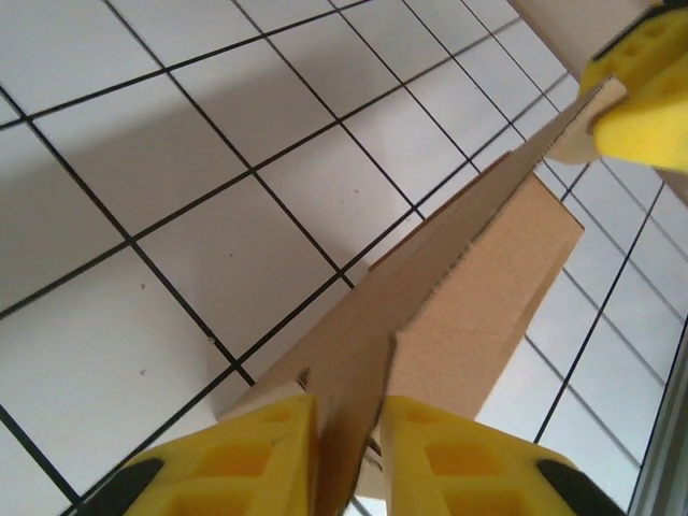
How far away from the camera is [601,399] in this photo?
0.376 metres

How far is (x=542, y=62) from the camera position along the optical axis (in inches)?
22.04

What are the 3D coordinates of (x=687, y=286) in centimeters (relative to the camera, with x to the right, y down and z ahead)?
(41.4, 3.1, 50.4)

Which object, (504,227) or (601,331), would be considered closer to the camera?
(504,227)

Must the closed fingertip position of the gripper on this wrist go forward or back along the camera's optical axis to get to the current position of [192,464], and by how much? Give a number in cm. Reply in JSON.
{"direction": "back", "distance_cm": 3.1}

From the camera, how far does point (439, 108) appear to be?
434mm

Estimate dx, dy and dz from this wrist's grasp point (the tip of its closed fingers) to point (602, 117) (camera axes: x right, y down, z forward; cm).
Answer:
(10.6, -9.3, 8.0)

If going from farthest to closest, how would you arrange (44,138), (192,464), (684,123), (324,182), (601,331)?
(601,331) > (324,182) > (44,138) > (684,123) > (192,464)

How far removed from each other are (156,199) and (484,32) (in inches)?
18.13

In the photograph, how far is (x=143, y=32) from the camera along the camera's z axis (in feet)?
1.048

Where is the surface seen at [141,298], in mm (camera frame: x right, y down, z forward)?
(-119, 22, 251)

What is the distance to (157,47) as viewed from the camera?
1.049ft

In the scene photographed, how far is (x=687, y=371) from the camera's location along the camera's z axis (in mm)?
434

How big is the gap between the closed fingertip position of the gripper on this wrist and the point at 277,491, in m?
0.038

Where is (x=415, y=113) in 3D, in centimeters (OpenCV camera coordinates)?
(7.2, -14.4, 41.5)

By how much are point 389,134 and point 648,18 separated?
219mm

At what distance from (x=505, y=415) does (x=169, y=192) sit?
296 mm

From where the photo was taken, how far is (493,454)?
0.219ft

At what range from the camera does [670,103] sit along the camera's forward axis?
158 mm

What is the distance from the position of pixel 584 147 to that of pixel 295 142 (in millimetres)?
216

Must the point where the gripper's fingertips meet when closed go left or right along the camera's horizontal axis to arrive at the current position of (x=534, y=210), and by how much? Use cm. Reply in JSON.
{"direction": "right", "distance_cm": 8.1}

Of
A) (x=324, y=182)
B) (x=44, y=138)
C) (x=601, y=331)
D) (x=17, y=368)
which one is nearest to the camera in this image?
(x=17, y=368)

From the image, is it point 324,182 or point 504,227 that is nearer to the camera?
point 504,227

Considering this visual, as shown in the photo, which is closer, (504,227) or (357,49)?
(504,227)

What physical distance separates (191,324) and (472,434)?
0.218m

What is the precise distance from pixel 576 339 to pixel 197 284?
33.8 centimetres

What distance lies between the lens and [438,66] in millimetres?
459
